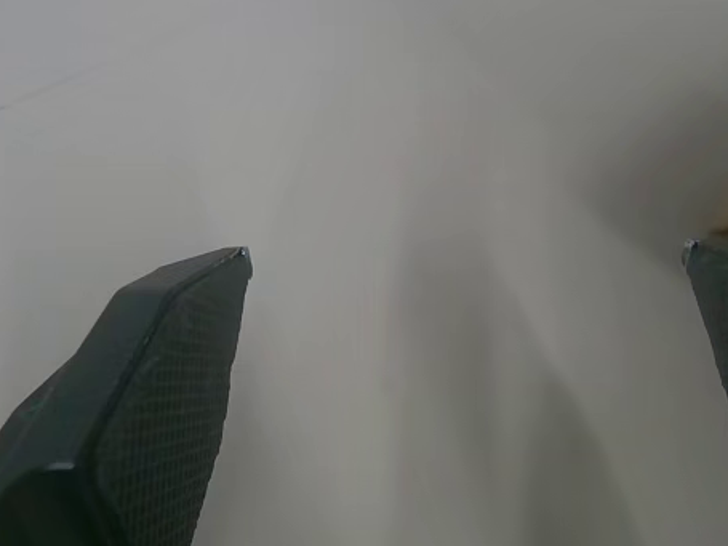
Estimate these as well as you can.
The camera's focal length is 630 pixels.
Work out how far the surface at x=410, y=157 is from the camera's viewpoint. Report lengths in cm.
17.2 cm.
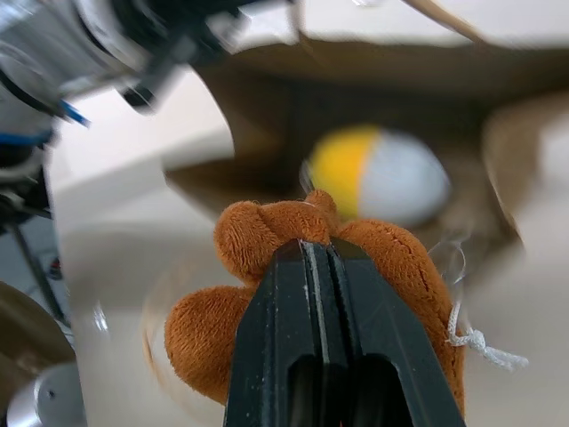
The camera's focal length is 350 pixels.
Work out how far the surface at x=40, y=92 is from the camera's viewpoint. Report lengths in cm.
21.6 cm.
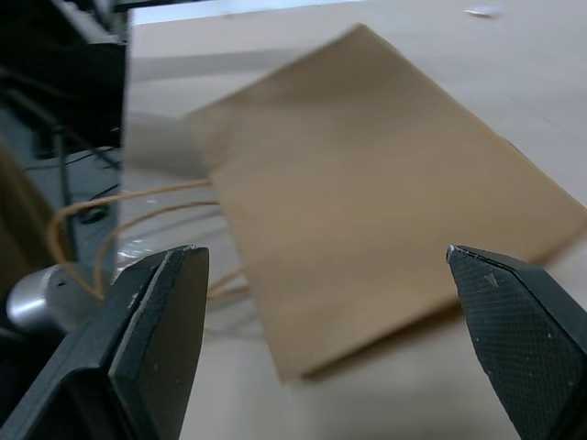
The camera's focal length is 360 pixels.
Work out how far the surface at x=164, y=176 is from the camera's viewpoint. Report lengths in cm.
27.4 cm.
